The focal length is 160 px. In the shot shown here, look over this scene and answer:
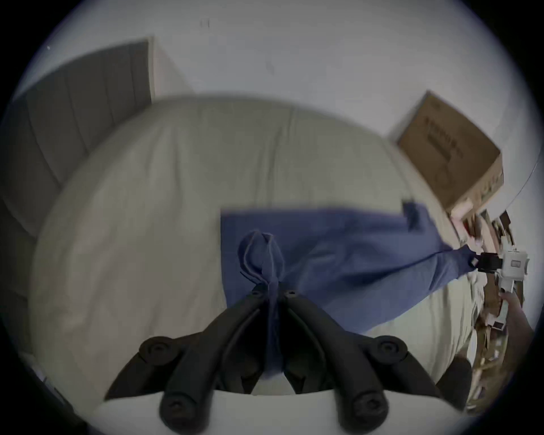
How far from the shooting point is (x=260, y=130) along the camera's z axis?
407 millimetres

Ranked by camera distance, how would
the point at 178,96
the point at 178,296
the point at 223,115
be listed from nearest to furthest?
the point at 178,296
the point at 223,115
the point at 178,96

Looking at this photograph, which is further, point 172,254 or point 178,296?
point 172,254

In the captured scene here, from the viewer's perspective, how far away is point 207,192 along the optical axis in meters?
0.249

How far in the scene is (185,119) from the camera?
1.305 ft

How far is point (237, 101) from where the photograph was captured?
54.6 centimetres

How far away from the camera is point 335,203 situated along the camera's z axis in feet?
0.958

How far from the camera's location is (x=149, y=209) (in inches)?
8.22

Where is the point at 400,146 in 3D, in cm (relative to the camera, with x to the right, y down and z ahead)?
(87.2, -49.0, 79.6)

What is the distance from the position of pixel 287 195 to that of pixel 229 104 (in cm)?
50.3

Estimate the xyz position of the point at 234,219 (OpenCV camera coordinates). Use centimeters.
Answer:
(-5.5, 0.2, 22.9)

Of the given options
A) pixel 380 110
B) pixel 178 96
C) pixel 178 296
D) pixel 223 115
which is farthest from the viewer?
pixel 380 110

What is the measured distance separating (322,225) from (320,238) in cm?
2.4

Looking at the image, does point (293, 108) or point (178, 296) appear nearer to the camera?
point (178, 296)

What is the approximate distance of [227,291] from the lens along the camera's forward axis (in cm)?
17.0

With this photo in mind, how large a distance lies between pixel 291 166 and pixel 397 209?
11.76 inches

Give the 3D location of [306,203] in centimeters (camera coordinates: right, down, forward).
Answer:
(6.0, -2.6, 27.7)

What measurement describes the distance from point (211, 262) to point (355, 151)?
0.529 m

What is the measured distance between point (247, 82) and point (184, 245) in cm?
79.2

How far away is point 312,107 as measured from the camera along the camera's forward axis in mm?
687

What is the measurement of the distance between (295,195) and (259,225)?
0.307ft

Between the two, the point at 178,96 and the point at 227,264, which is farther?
the point at 178,96

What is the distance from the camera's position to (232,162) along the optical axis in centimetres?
30.3
